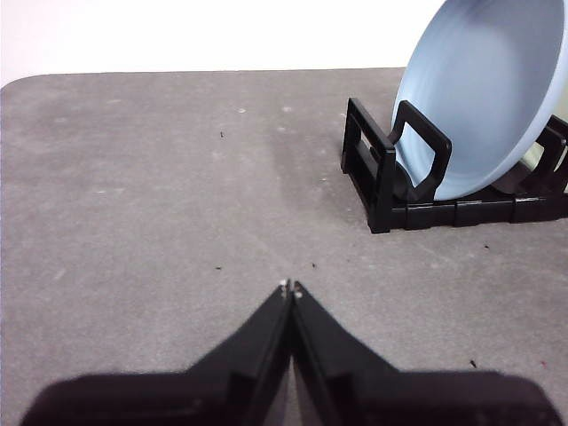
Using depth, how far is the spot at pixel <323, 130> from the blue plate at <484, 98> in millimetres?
213 mm
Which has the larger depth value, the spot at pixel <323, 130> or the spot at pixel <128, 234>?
the spot at pixel <323, 130>
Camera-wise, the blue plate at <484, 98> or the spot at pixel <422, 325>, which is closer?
the spot at pixel <422, 325>
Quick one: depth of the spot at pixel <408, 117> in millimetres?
383 mm
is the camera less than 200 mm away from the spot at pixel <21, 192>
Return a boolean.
false
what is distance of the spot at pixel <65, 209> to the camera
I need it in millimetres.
362 mm
